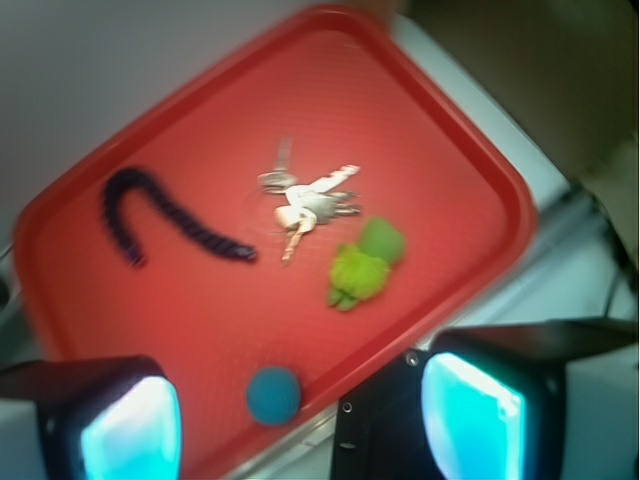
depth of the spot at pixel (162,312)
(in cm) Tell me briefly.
From the lens, the spot at pixel (162,312) is about 28.3 cm away.

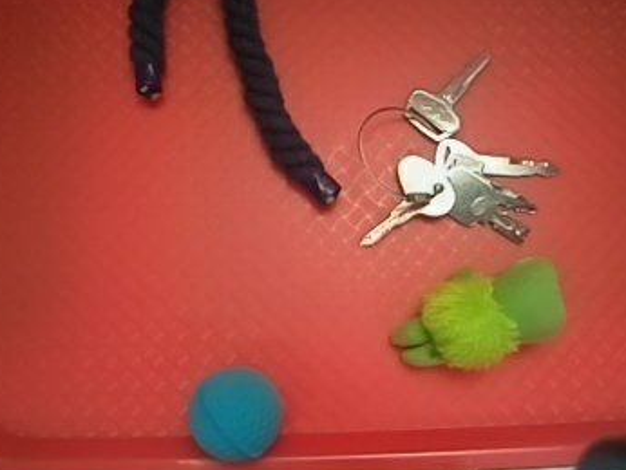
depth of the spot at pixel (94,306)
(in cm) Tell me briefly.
From the lens, the spot at pixel (94,306) is about 29.2 cm away.

